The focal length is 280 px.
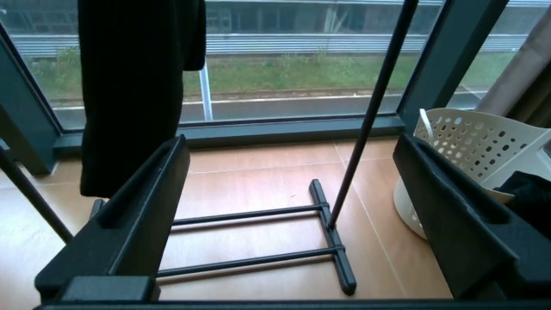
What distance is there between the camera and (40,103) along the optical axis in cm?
98.7

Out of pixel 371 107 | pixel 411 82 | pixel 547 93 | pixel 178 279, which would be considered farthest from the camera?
pixel 411 82

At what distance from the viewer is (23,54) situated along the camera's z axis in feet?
2.995

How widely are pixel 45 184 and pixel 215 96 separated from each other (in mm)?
693

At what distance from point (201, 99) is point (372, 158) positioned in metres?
0.753

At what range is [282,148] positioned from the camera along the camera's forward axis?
119.8cm

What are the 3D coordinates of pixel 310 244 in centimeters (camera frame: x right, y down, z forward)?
(12.2, 28.4, 88.4)

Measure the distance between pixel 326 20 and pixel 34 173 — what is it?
1.189m

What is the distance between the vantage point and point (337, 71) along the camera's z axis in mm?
1123

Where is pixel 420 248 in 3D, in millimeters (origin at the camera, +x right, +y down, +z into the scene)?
(482, 306, 900)

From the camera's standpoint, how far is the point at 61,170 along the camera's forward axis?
1.052m

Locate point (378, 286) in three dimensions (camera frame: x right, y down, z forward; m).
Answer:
(0.308, 0.382, 0.803)

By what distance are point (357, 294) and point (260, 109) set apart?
2.498 feet

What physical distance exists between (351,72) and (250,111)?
444 mm

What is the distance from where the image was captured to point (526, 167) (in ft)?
2.840

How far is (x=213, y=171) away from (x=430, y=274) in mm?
800

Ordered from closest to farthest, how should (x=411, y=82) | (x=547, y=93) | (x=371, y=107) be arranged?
(x=371, y=107)
(x=547, y=93)
(x=411, y=82)

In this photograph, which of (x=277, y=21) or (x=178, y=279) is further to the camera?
(x=277, y=21)

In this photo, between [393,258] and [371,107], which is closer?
[371,107]

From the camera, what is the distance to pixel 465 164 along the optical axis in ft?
3.379

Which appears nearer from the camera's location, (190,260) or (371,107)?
(371,107)

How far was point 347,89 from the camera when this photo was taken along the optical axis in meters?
1.183

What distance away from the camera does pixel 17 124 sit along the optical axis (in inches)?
34.67
